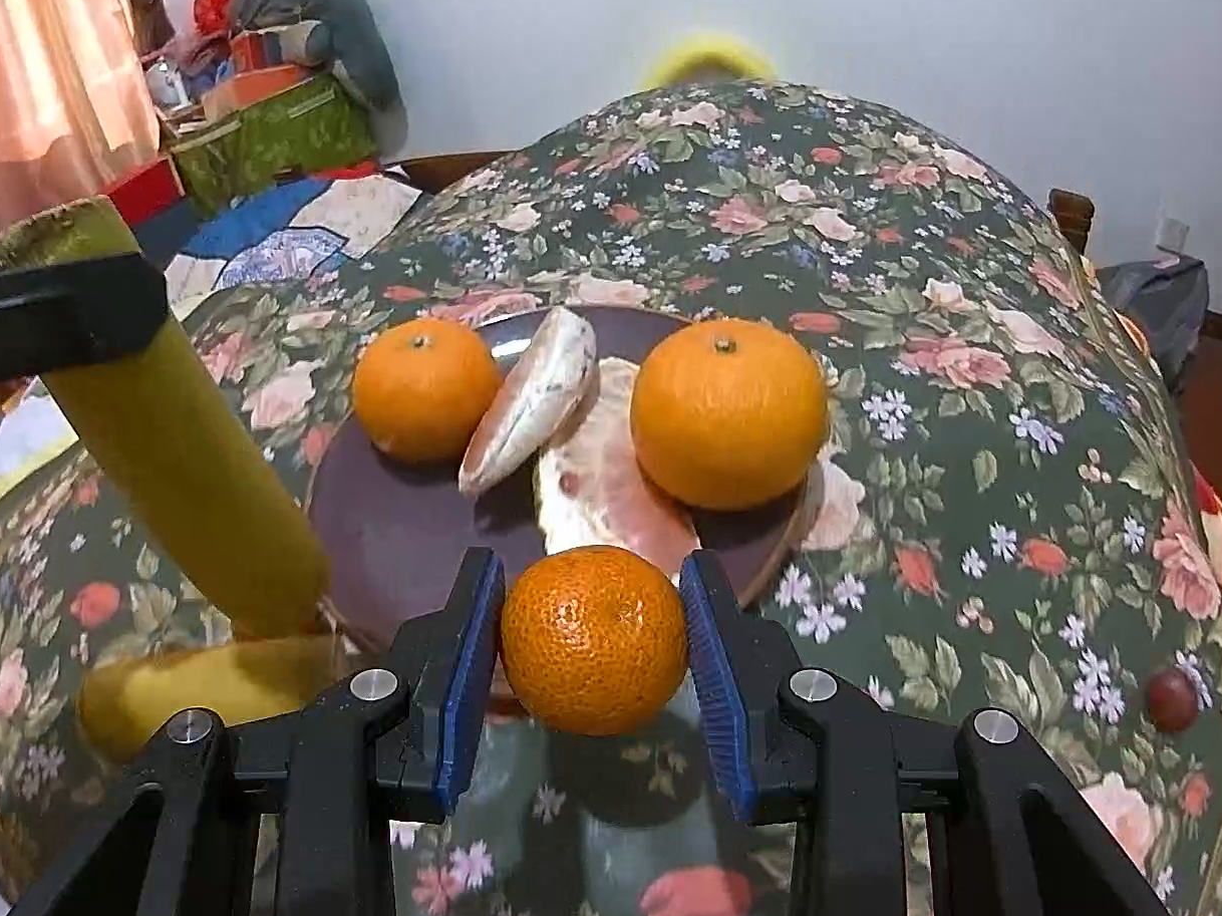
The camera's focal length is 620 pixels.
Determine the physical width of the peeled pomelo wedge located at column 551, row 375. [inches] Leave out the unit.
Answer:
1.1
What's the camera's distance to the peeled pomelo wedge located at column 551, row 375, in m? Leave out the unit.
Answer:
0.223
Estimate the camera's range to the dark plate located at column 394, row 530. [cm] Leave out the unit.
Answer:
23.4
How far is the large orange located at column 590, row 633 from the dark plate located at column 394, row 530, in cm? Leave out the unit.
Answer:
15.5
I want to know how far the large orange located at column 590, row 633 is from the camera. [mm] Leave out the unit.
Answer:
99
